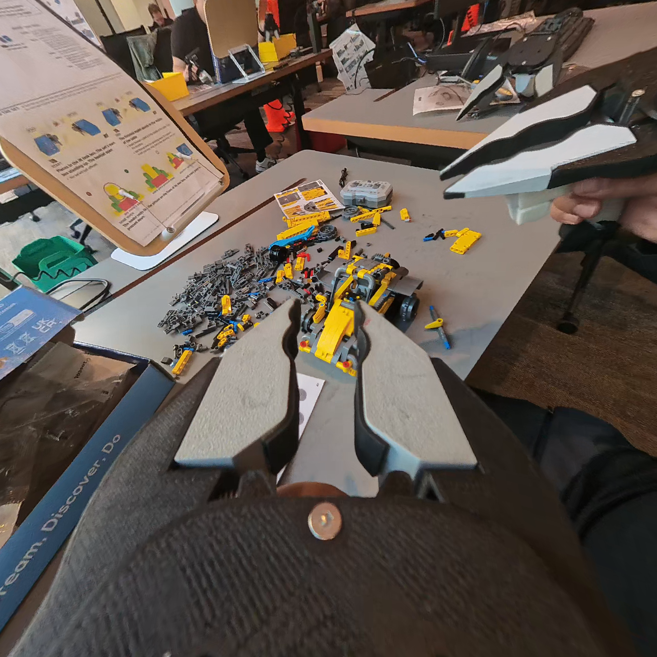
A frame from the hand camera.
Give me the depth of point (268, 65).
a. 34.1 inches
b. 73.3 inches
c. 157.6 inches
b.
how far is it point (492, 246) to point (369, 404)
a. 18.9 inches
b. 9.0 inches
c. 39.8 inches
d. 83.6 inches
a.
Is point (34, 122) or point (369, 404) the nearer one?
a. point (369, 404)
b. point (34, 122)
a.
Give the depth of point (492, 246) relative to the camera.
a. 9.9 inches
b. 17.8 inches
b.
